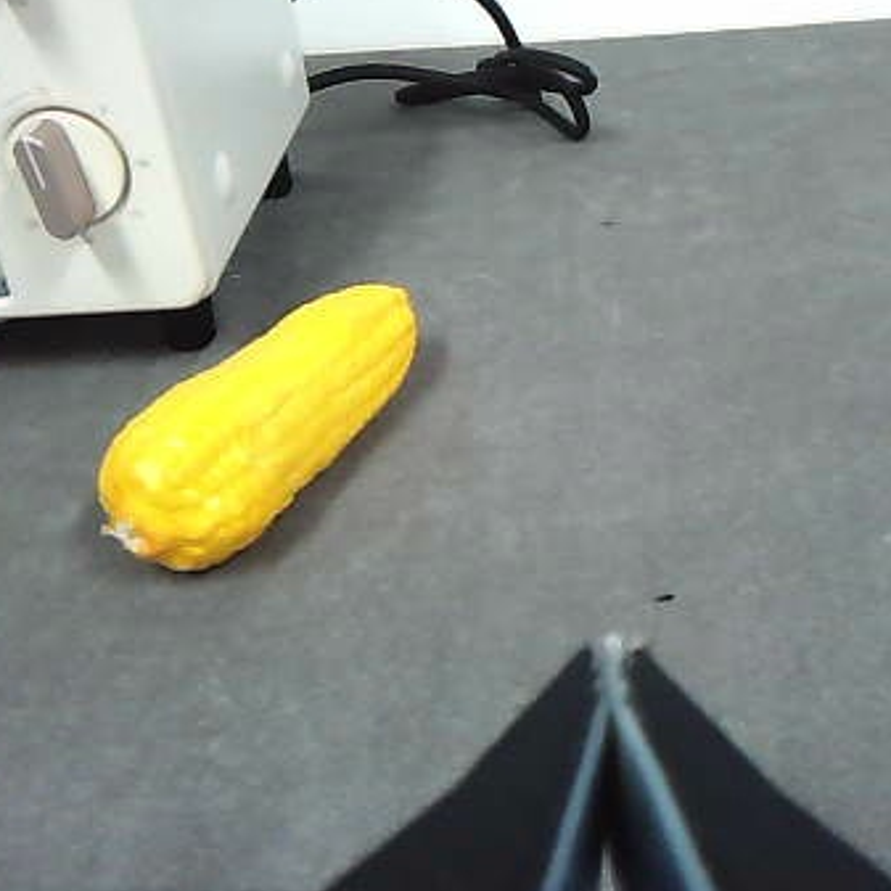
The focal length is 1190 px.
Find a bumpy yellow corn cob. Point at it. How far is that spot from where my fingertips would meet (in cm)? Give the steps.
Where the fingertips would meet: at (620, 673), depth ≈ 13.4 cm
Bumpy yellow corn cob: at (260, 429), depth ≈ 32.6 cm
Forward = object depth - fingertip depth = 32.6 - 13.4 = 19.2 cm
Right of the fingertips ≈ -9.9 cm
Down from the fingertips ≈ -3.0 cm
Distance = √(forward² + right² + down²) = √(19.2² + (-9.9)² + (-3.0)²) = 21.8 cm
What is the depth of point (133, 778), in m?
0.271
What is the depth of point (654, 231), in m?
0.507
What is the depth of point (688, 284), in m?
0.465
